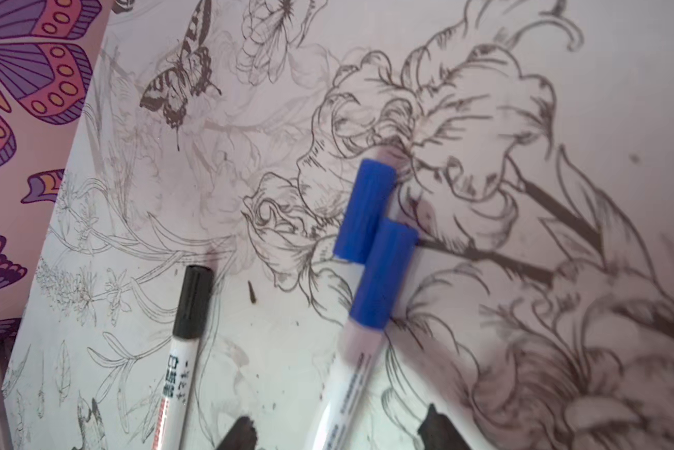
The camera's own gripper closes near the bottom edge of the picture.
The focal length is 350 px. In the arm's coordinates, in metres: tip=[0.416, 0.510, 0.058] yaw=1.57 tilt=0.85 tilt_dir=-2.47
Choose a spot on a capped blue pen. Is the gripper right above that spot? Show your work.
Capped blue pen: pixel (353, 365)
Going straight down, the gripper lands at: (392, 404)
Gap right in the picture ≈ -0.007 m
Gap up in the picture ≈ 0.014 m
Picture right, in the arm's axes = (cos(yaw), sin(yaw)) = (cos(1.57), sin(1.57)) = (0.001, 1.000)
Picture up, in the arm's axes = (-sin(yaw), cos(yaw)) = (-1.000, 0.001)
Move = gap right × picture right + gap up × picture up = -0.007 × (0.001, 1.000) + 0.014 × (-1.000, 0.001) = (-0.014, -0.007) m
New position = tip + move = (0.416, 0.510) + (-0.014, -0.007) = (0.402, 0.503) m
Length of the move = √((-0.014)² + (-0.007)²) = 0.016 m
Lined up (within 0.02 m)? 0.016 < 0.02, so yes
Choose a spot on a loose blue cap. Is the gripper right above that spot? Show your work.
Loose blue cap: pixel (367, 209)
Going straight down, the gripper lands at: (392, 404)
Gap right in the picture ≈ 0.000 m
Gap up in the picture ≈ 0.064 m
Picture right, in the arm's axes = (cos(yaw), sin(yaw)) = (cos(1.57), sin(1.57)) = (0.001, 1.000)
Picture up, in the arm's axes = (-sin(yaw), cos(yaw)) = (-1.000, 0.001)
Move = gap right × picture right + gap up × picture up = 0.000 × (0.001, 1.000) + 0.064 × (-1.000, 0.001) = (-0.064, 0.000) m
New position = tip + move = (0.416, 0.510) + (-0.064, 0.000) = (0.352, 0.510) m
Length of the move = √((-0.064)² + 0.000²) = 0.064 m
Lined up (within 0.02 m)? 0.064 ≥ 0.02, so no
